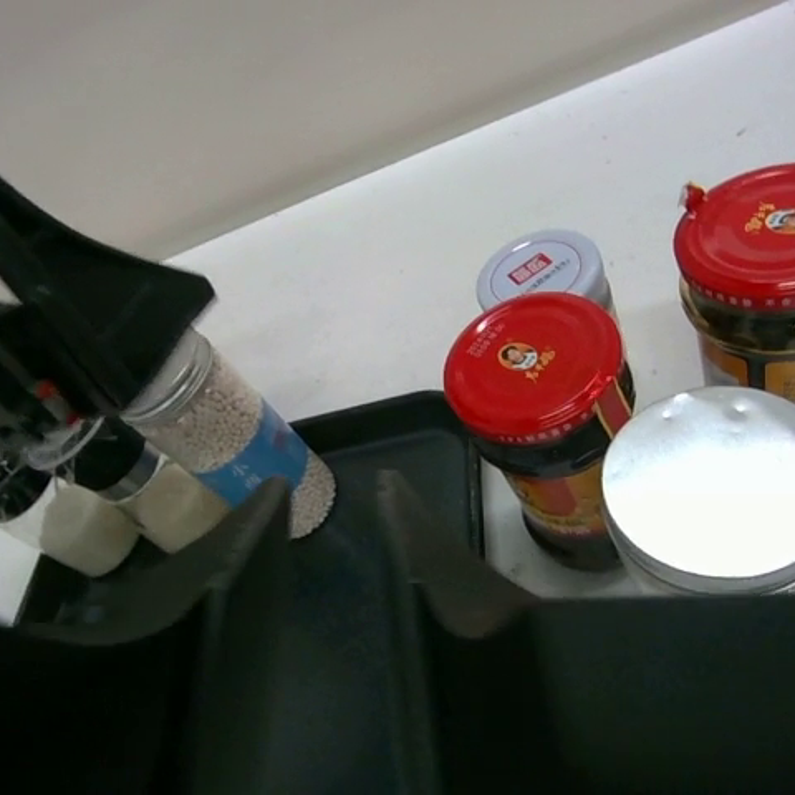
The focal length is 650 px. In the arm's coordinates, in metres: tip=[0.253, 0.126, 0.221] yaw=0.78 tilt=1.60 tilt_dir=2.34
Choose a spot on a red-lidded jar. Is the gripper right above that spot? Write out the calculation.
Red-lidded jar: pixel (537, 373)
Where the gripper would land: (563, 722)
Error right in the picture ≈ 0.042 m (measured parallel to the ground, though from here the point appears left of the landing spot)
Error up in the picture ≈ 0.078 m
Picture right, in the arm's axes = (cos(yaw), sin(yaw)) = (cos(0.78), sin(0.78)) = (0.711, 0.703)
Picture up, in the arm's axes = (-sin(yaw), cos(yaw)) = (-0.703, 0.711)
Move = error right · picture right + error up · picture up = 0.042 · (0.711, 0.703) + 0.078 · (-0.703, 0.711) = (-0.025, 0.085) m
Goal = tip + move = (0.253, 0.126) + (-0.025, 0.085) = (0.228, 0.211) m
Distance to move = √((-0.025)² + 0.085²) = 0.089 m
Lined up (within 0.02 m)? 0.089 ≥ 0.02, so no
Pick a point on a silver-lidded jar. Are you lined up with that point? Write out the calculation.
Silver-lidded jar: pixel (724, 481)
Where the gripper would land: (563, 722)
Error right in the picture ≈ 0.082 m
Error up in the picture ≈ 0.012 m
Picture right, in the arm's axes = (cos(yaw), sin(yaw)) = (cos(0.78), sin(0.78)) = (0.711, 0.703)
Picture up, in the arm's axes = (-sin(yaw), cos(yaw)) = (-0.703, 0.711)
Move = error right · picture right + error up · picture up = 0.082 · (0.711, 0.703) + 0.012 · (-0.703, 0.711) = (0.050, 0.066) m
Goal = tip + move = (0.253, 0.126) + (0.050, 0.066) = (0.303, 0.192) m
Distance to move = √(0.050² + 0.066²) = 0.083 m
Lined up (within 0.02 m)? 0.083 ≥ 0.02, so no
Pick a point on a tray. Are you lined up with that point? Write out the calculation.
Tray: pixel (335, 737)
Where the gripper would land: (563, 722)
Error right in the picture ≈ -0.112 m
Error up in the picture ≈ 0.007 m (measured parallel to the ground, though from here the point appears below the landing spot)
Picture right, in the arm's axes = (cos(yaw), sin(yaw)) = (cos(0.78), sin(0.78)) = (0.711, 0.703)
Picture up, in the arm's axes = (-sin(yaw), cos(yaw)) = (-0.703, 0.711)
Move = error right · picture right + error up · picture up = -0.112 · (0.711, 0.703) + 0.007 · (-0.703, 0.711) = (-0.085, -0.074) m
Goal = tip + move = (0.253, 0.126) + (-0.085, -0.074) = (0.168, 0.052) m
Distance to move = √((-0.085)² + (-0.074)²) = 0.113 m
Lined up (within 0.02 m)? 0.113 ≥ 0.02, so no
